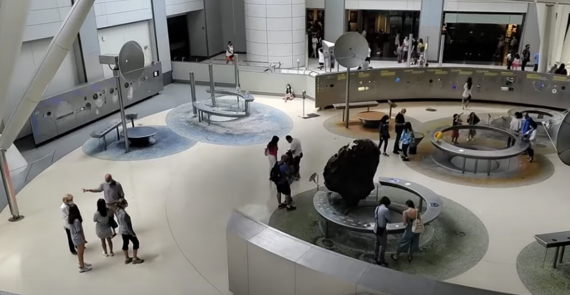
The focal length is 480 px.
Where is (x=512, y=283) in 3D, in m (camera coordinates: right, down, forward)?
(4.46, 2.66, 9.18)

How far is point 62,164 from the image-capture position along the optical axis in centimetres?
1576

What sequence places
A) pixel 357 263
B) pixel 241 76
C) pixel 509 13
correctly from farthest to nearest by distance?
pixel 509 13
pixel 241 76
pixel 357 263

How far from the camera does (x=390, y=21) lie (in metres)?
31.8

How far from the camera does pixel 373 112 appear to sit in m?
19.4

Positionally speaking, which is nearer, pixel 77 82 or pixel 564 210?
pixel 564 210

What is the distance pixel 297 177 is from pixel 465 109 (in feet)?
35.6

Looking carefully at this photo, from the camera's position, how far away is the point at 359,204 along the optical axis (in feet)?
39.5

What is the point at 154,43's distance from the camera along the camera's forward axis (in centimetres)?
2628

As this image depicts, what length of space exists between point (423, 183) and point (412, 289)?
7.54 meters

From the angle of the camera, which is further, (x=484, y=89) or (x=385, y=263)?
(x=484, y=89)

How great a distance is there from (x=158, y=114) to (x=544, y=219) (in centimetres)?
1564

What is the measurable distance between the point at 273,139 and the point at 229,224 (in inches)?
208

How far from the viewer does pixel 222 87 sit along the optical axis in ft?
84.4

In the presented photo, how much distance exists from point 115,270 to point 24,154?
30.1ft

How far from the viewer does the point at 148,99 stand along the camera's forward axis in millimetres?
24174

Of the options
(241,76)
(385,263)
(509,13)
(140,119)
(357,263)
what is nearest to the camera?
(357,263)

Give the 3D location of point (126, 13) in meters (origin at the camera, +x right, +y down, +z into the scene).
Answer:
(-7.68, -6.49, 23.56)

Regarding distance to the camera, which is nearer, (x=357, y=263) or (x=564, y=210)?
(x=357, y=263)

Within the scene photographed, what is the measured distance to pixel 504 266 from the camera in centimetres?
971

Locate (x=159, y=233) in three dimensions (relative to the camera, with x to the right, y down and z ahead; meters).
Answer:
(-2.96, 2.03, 11.37)

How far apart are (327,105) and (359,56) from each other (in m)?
3.86

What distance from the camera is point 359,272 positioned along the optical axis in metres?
7.10
